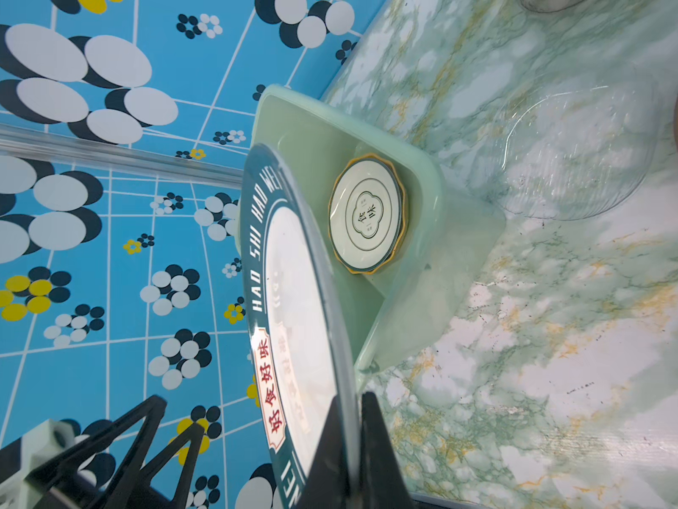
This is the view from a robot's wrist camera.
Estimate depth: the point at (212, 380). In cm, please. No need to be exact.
About 63 centimetres.
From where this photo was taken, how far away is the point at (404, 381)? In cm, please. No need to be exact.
About 45 centimetres.
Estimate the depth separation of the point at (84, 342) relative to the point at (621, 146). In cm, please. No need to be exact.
About 26 centimetres.
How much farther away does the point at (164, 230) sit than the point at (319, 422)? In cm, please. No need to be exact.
About 52 centimetres.
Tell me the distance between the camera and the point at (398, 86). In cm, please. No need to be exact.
About 47 centimetres.
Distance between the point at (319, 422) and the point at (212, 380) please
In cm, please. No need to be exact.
About 57 centimetres.
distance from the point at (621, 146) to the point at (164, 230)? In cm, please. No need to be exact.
About 80 centimetres.
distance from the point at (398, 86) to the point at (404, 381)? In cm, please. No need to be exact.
About 45 centimetres.
